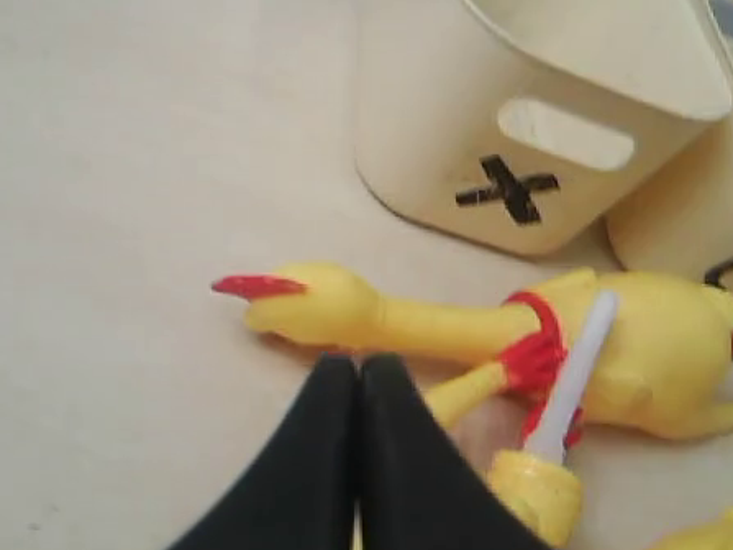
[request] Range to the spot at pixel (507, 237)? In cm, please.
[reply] About 49.4 cm from the camera.
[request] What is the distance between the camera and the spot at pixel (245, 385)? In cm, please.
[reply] Depth: 37.3 cm.
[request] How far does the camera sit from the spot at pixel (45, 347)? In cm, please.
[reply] I'd estimate 34.4 cm.
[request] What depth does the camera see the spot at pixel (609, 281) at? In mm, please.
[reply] I'd say 448 mm.
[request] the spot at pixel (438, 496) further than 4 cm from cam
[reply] yes
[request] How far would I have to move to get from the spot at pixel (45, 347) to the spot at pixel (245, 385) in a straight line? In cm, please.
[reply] The distance is about 8.7 cm.
